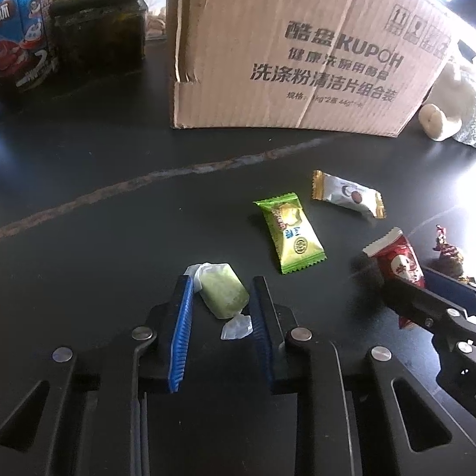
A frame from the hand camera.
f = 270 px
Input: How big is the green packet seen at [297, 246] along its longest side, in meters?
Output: Around 0.045 meters
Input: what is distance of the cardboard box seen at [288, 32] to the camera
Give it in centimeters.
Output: Around 12.9 centimeters
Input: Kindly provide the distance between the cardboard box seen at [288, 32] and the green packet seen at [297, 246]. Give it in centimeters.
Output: Around 12.8 centimeters
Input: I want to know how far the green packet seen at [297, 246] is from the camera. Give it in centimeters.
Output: Around 14.4 centimeters
